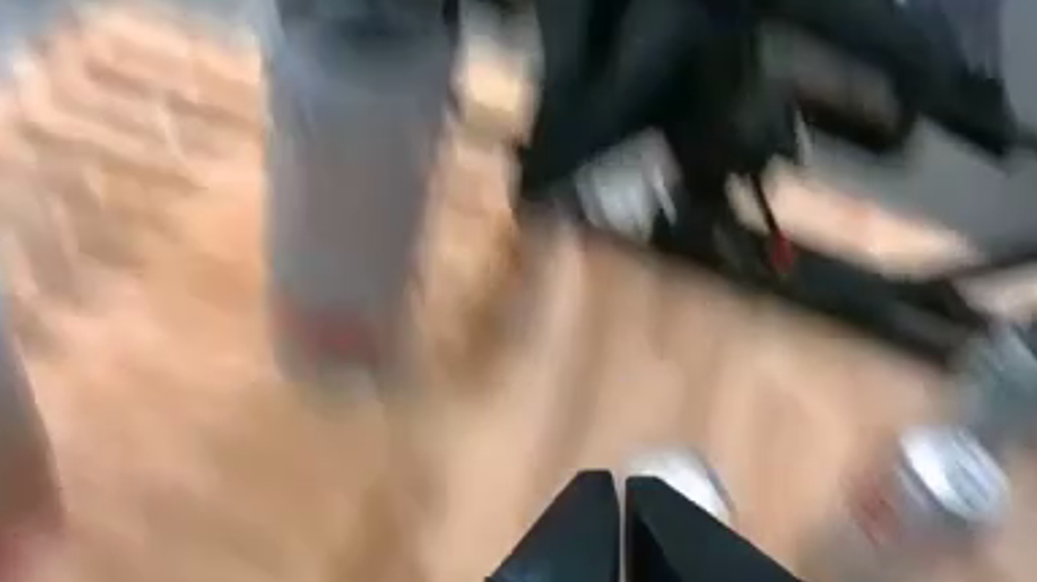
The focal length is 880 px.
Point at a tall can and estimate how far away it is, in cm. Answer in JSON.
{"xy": [361, 39], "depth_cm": 24.2}
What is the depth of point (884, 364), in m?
0.690
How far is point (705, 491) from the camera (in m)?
0.425
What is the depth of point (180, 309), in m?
0.358
